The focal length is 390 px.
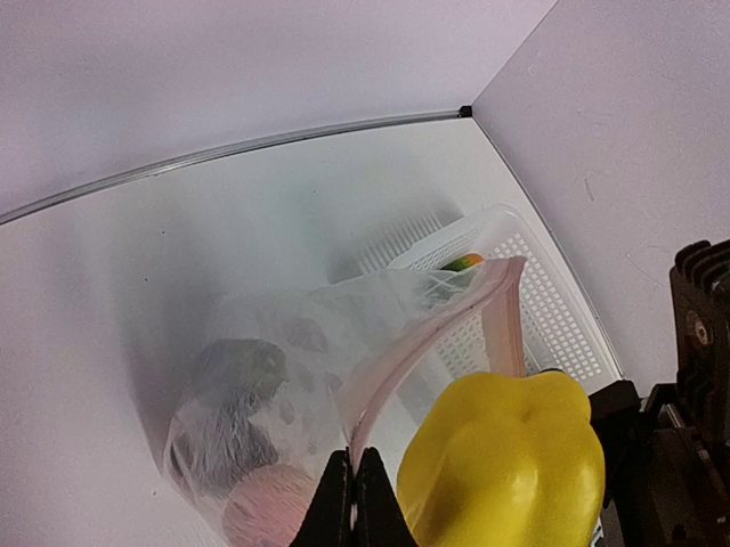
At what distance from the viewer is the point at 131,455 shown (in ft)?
1.079

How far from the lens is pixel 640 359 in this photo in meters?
0.619

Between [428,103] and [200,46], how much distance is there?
47.1cm

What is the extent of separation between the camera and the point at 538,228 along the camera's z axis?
2.266 feet

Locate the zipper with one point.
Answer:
(439, 325)

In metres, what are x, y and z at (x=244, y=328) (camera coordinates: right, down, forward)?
(-0.126, 0.071, 0.431)

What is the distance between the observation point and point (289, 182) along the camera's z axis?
533 mm

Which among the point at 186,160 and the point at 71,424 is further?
the point at 186,160

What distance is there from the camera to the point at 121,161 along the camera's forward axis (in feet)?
1.457

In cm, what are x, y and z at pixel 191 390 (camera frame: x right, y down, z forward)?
(-17.6, 13.4, 38.0)

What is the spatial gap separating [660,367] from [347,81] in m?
0.782

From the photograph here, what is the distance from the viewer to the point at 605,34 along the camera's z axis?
487 mm

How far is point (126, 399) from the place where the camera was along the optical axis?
350mm

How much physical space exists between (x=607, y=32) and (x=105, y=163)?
2.667 ft

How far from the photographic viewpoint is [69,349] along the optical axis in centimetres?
34.5

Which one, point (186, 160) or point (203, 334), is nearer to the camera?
point (203, 334)

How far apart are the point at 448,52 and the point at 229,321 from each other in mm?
542

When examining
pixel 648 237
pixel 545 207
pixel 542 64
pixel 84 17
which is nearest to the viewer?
pixel 84 17
